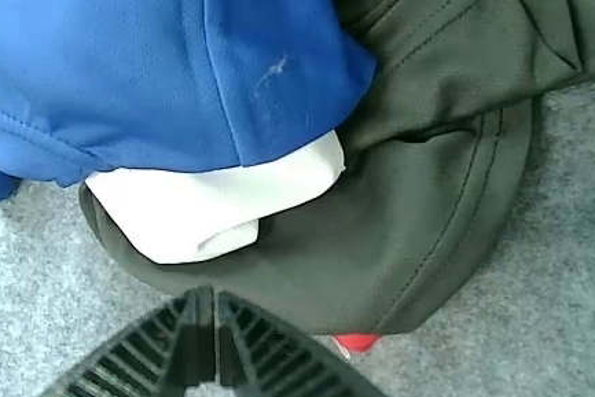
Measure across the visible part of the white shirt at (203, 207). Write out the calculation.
Actual size ~ 8.3 cm
Edges: (116, 223), (331, 184)
Apparent size = sqrt((331 - 116)**2 + (223 - 184)**2) = 219 px
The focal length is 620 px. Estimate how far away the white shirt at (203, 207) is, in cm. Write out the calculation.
Depth = focal length * actual size / apparent size = 620 * 8.3 / 219 = 23.5 cm
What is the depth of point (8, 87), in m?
0.210
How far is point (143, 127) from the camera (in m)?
0.195
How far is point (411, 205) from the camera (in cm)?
21.1
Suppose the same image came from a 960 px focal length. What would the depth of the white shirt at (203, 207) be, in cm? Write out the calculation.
Depth = focal length * actual size / apparent size = 960 * 8.3 / 219 = 36.4 cm
